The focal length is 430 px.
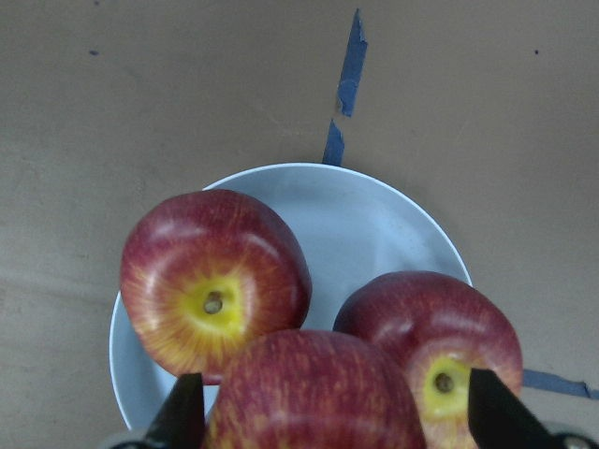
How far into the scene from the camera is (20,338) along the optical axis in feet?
0.739

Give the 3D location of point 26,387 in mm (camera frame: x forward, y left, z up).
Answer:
(228, 145, -85)

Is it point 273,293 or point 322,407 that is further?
point 273,293

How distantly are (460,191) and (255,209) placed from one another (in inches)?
4.79

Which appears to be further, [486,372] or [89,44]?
[89,44]

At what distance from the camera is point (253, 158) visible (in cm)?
22.4

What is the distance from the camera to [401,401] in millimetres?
114

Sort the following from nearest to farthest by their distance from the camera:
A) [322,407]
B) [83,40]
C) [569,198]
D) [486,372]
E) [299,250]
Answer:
[322,407] → [486,372] → [299,250] → [83,40] → [569,198]

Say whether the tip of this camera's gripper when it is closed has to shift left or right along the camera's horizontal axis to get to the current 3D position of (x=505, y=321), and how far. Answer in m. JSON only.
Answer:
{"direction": "right", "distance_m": 0.070}

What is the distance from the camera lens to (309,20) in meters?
0.219

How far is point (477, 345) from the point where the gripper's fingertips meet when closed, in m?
0.057

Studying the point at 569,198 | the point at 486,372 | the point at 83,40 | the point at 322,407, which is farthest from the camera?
the point at 569,198

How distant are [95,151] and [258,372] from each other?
0.517 ft

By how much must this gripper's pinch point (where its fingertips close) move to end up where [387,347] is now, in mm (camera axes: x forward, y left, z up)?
(7, -21, 11)

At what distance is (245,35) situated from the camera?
21.8cm

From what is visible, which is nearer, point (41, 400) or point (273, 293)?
point (273, 293)

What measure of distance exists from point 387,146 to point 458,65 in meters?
0.056

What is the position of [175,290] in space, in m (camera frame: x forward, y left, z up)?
(0.155, 0.045, -0.023)

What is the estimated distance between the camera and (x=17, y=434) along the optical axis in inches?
9.05

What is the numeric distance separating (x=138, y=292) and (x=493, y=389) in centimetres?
12.2

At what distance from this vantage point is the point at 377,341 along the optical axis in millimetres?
170

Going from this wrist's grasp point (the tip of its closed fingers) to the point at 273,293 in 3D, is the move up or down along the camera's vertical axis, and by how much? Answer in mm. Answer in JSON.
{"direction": "up", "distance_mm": 33}

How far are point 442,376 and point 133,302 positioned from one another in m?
0.121

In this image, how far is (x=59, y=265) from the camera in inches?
8.77

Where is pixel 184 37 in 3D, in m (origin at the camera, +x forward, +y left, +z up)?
(0.216, 0.058, 0.094)

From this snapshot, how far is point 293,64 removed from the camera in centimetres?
22.1

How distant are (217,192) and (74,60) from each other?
110 mm
